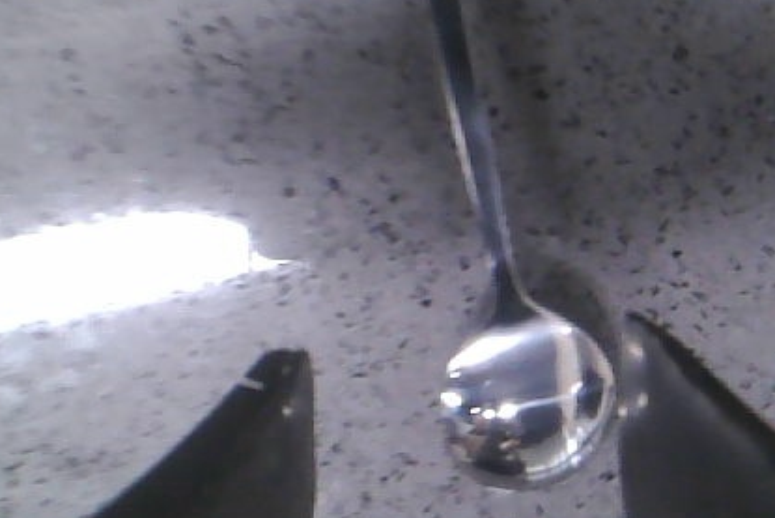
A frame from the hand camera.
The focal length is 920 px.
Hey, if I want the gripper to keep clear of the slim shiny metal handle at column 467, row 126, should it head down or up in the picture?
Down
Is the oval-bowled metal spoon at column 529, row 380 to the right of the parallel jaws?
Yes
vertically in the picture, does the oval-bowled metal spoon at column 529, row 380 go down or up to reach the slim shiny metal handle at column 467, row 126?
Up
